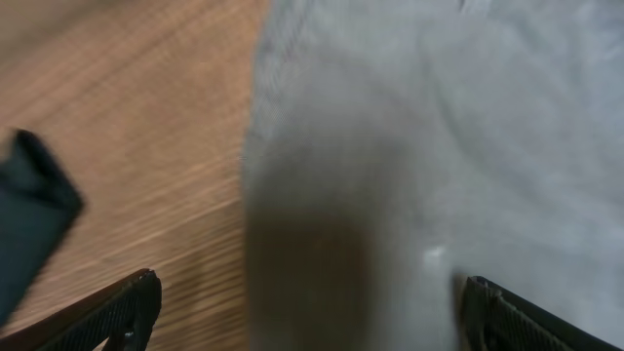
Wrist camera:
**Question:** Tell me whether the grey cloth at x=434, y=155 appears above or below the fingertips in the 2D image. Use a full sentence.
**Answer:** The grey cloth at x=434, y=155 appears above the fingertips in the 2D image.

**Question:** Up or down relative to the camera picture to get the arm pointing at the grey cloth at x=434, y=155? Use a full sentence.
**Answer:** Pointing the TCP at the grey cloth means moving it in the image up.

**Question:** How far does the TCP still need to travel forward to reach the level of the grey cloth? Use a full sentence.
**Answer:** In the gripper's forward direction, the gap from the tips to the grey cloth measures 2.1 inches.

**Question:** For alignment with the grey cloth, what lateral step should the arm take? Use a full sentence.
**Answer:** The side-to-side move that centers the gripper on the grey cloth is 2.0 inches to the right.

